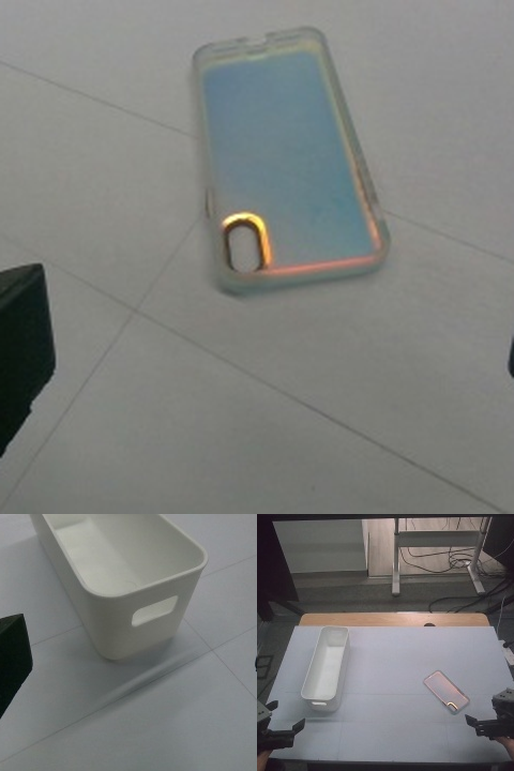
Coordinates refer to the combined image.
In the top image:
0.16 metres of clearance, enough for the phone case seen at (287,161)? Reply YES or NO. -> YES.
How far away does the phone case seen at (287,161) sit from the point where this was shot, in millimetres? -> The phone case seen at (287,161) has a depth from the camera of 230 millimetres.
